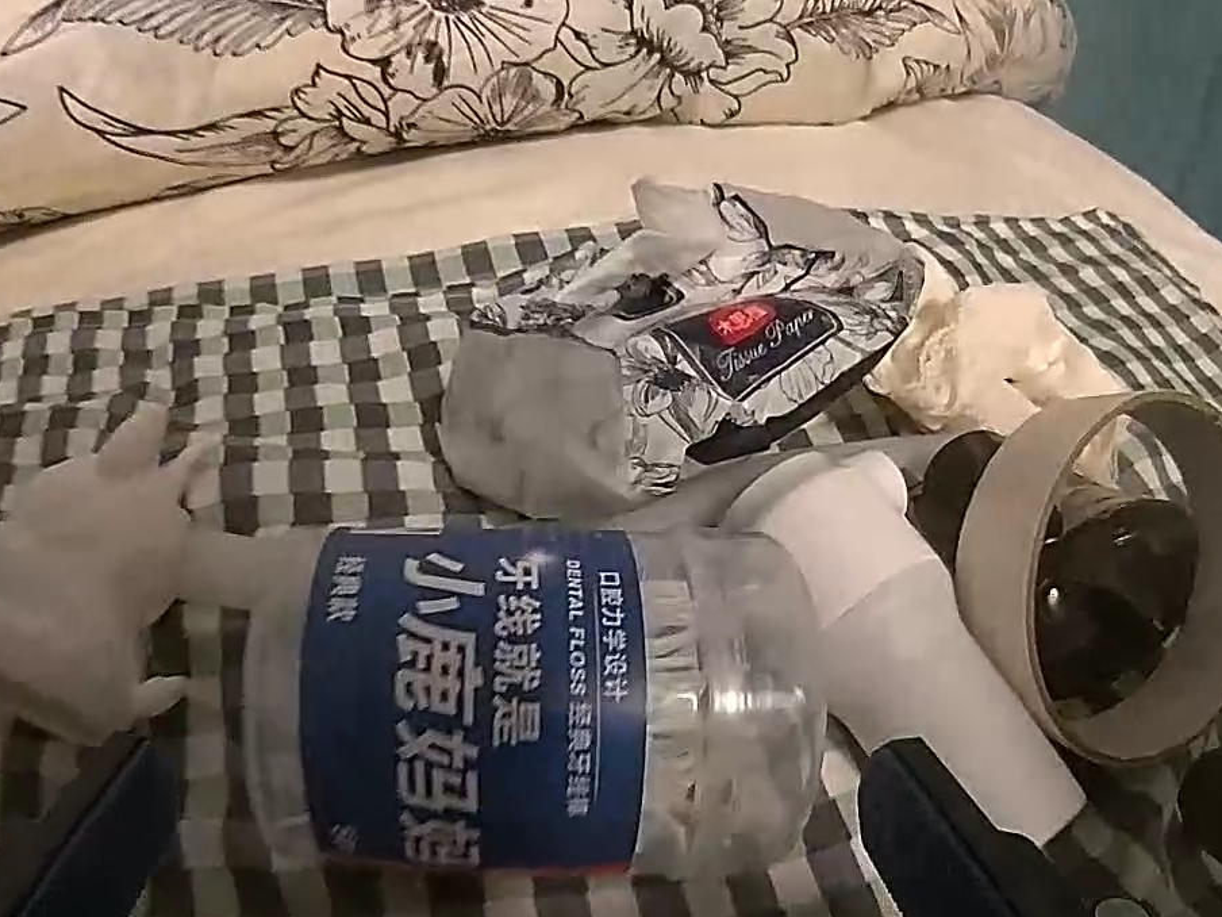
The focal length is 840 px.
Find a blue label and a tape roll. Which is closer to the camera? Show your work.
Blue label: pixel (468, 667), depth ≈ 11.7 cm
Tape roll: pixel (1211, 649), depth ≈ 15.0 cm
Depths: 11.7 < 15.0
Closer: blue label
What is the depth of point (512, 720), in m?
0.115
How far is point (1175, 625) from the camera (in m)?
0.162
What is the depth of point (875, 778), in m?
0.105
